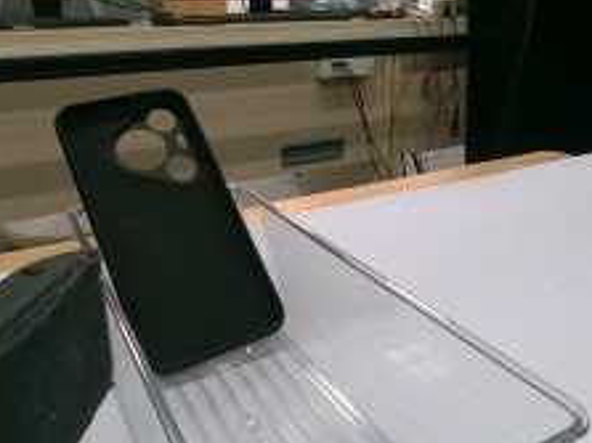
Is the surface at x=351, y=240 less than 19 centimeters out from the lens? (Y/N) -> N
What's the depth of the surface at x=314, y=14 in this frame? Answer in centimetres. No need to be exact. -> 183
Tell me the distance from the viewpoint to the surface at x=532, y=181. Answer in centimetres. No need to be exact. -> 58
